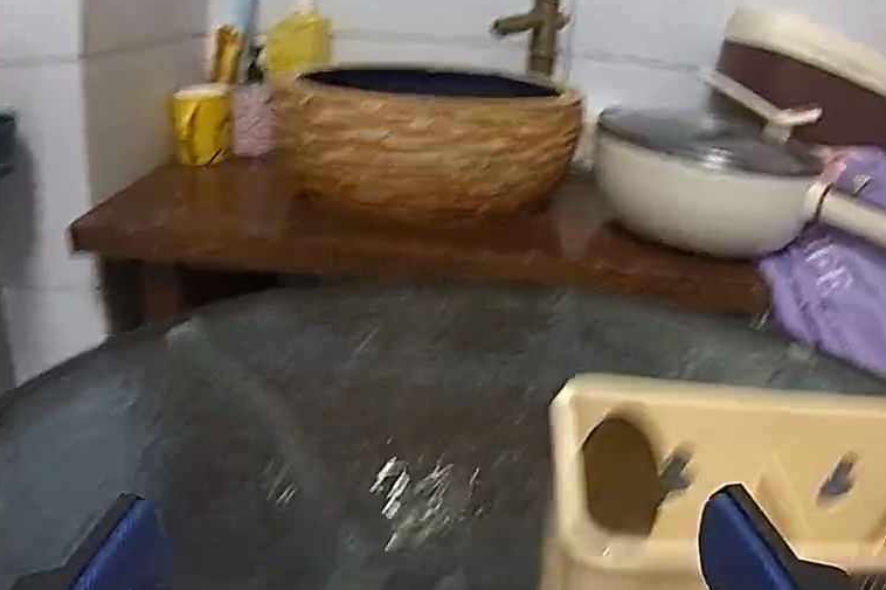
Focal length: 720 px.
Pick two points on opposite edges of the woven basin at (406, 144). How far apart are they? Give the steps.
Real size ~ 34.2 cm
Edges: (279, 143), (576, 143)
Size in the image = 576 - 279 = 297 px
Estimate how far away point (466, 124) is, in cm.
71.9
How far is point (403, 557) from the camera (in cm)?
34.2
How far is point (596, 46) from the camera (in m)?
1.079
